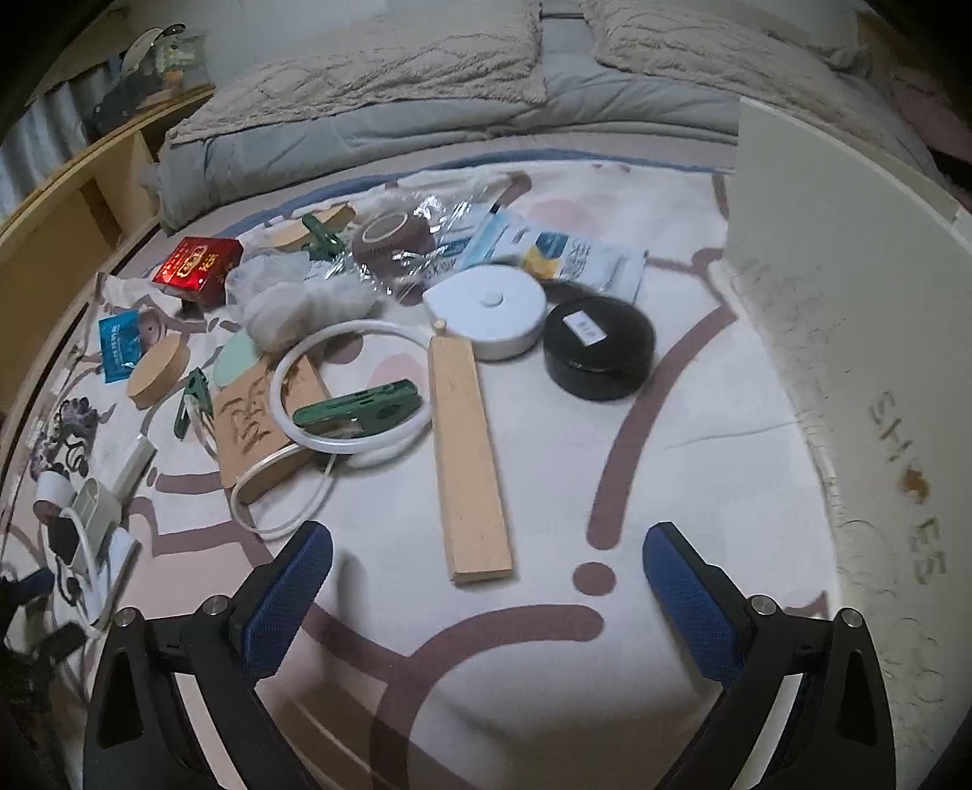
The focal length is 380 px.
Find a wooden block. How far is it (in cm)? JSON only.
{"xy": [474, 525], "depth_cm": 11.0}
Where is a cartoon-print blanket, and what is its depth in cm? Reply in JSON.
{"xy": [551, 676], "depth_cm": 9.1}
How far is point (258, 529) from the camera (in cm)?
12.9
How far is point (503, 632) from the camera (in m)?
0.10
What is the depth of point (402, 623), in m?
0.10
